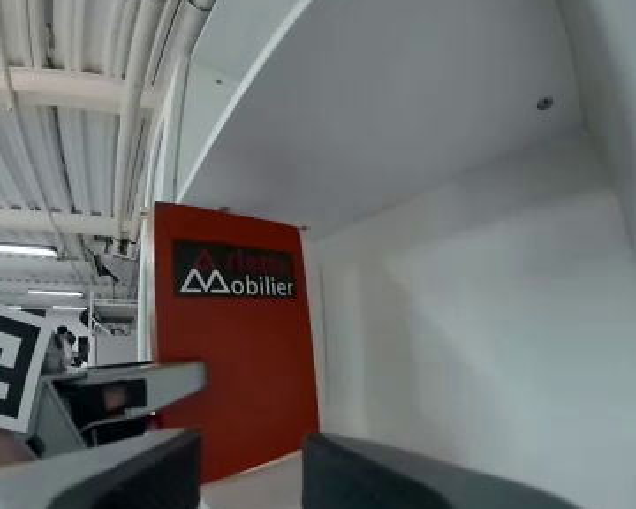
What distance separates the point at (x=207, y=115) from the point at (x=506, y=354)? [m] 0.510 m
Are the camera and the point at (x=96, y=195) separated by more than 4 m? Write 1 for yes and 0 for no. 0
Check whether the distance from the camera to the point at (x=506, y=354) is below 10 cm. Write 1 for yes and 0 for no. 0
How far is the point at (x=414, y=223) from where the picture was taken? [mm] 336 mm
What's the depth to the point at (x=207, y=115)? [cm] 40.1 cm
